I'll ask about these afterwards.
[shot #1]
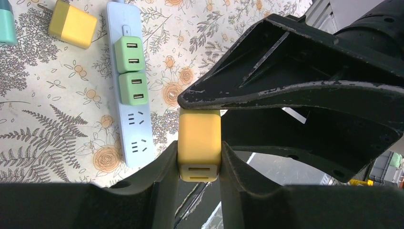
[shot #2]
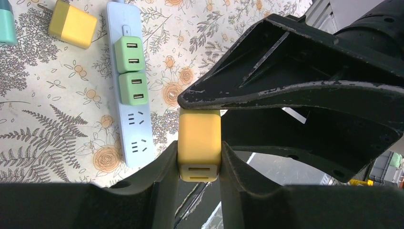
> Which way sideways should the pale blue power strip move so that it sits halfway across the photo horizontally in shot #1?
right
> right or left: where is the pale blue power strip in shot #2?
left
